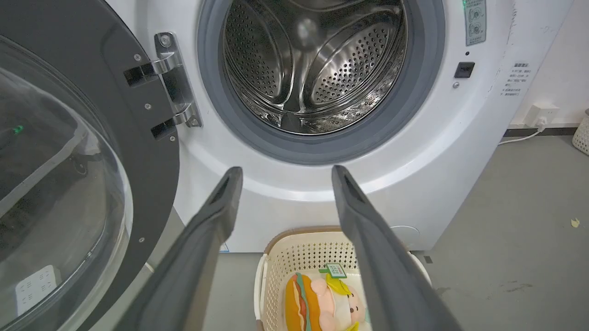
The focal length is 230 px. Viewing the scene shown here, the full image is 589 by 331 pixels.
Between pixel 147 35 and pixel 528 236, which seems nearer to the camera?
pixel 147 35

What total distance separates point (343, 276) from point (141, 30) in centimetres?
56.7

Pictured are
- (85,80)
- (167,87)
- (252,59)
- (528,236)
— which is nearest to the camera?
(85,80)

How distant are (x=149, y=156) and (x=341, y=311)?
441mm

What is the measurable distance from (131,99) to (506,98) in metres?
0.501

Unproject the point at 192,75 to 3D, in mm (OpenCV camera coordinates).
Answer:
(-143, -123, 326)

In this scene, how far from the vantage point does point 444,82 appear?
1.047ft

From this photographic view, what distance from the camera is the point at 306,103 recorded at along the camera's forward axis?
0.433m

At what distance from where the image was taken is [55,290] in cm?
25.0

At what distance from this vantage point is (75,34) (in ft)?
0.661

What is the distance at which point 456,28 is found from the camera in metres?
0.276

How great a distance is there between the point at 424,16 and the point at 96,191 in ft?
1.483

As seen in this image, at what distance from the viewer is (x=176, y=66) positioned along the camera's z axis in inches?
12.22

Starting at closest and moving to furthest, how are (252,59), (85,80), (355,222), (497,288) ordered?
1. (355,222)
2. (85,80)
3. (252,59)
4. (497,288)

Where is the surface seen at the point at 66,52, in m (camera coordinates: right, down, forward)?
(-0.209, -0.101, 0.200)

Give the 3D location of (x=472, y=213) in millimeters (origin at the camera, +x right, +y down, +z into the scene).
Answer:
(566, 167, 678)

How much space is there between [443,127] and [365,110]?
0.129 metres

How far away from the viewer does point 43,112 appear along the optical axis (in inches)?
7.88

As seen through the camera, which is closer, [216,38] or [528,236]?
[216,38]

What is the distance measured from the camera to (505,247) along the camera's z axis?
1.927 ft

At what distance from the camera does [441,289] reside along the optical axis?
0.517 m

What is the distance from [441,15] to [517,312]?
0.648m
